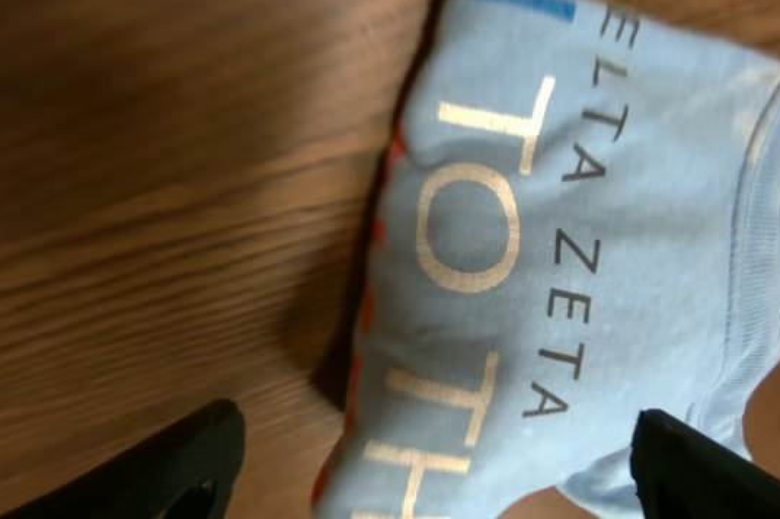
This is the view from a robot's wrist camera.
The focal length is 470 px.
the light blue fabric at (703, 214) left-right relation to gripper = right
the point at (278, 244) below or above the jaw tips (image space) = above
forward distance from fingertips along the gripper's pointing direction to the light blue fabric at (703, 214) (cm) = 7.9
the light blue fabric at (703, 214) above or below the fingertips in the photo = above
